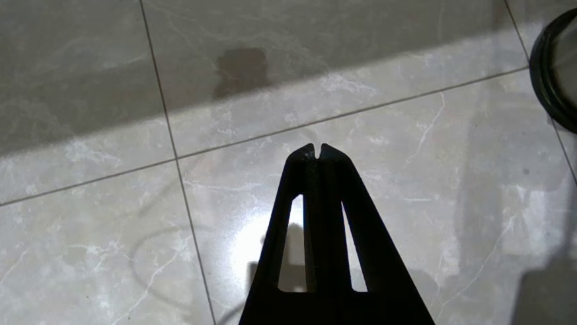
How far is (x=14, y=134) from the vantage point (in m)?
0.704

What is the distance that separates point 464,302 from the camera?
0.651 metres

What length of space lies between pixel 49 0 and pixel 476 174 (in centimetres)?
78.6

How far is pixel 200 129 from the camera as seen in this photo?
0.711 m

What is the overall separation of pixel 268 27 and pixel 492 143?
42.1 cm

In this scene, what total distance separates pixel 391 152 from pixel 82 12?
22.95 inches

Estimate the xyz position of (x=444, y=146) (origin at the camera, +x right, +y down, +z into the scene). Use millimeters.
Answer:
(254, -25, 709)

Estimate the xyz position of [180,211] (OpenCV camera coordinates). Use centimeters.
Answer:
(-17.0, 7.8, 67.6)

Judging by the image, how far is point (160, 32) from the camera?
29.59 inches

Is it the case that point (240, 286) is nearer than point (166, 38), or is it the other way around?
point (240, 286)

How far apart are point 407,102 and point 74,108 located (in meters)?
0.554

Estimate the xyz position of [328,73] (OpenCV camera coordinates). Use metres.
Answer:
(0.066, -0.148, 0.737)

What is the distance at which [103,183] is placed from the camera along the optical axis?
2.249 ft

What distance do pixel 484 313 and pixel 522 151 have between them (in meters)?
0.266

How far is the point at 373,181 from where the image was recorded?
693mm

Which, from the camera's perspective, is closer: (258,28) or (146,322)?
(146,322)

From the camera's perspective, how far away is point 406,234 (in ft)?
2.212

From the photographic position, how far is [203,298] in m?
0.646

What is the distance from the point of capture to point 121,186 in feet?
2.244

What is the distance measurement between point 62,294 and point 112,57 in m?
0.396
